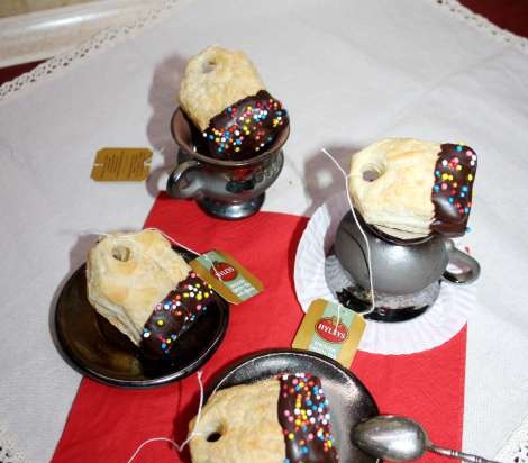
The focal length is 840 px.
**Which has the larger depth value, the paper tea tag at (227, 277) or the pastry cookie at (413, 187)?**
the paper tea tag

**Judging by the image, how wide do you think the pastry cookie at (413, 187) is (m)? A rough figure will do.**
0.04 m

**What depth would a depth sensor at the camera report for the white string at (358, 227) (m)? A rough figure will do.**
0.39 m

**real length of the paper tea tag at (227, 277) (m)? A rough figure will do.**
0.04 m

